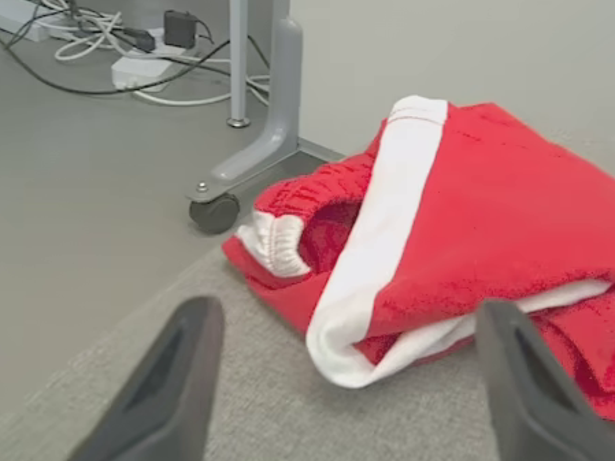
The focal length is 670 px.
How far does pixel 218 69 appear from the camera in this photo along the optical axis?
1.414m

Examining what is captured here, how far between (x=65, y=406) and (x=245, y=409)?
6.6cm

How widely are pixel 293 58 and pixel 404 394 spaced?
0.818 meters

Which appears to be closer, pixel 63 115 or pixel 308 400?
pixel 308 400

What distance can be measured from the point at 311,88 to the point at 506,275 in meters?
0.815

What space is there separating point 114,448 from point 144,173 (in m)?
1.036

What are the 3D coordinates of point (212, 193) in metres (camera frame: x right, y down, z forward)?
(-0.128, -0.050, 0.947)

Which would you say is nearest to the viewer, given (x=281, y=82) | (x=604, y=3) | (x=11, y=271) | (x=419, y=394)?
(x=419, y=394)

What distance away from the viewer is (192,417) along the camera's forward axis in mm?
86

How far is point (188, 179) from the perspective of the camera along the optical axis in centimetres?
106.4

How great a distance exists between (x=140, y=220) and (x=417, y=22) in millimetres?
461

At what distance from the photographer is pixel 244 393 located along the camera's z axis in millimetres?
241

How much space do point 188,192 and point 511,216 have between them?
32.54 inches

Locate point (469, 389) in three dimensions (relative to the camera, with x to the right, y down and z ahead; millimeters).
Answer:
(58, 57, 235)

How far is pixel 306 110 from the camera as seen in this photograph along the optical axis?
1.035 metres

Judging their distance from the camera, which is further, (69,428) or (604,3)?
(604,3)

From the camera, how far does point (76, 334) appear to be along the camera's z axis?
77.2 cm

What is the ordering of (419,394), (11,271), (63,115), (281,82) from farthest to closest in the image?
1. (63,115)
2. (281,82)
3. (11,271)
4. (419,394)

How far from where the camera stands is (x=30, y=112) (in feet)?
4.037

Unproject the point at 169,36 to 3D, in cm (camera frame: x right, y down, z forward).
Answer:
(-29.5, -41.8, 151.0)

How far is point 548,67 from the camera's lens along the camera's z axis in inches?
28.99

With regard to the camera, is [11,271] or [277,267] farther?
[11,271]

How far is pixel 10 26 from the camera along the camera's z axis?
154.8 centimetres
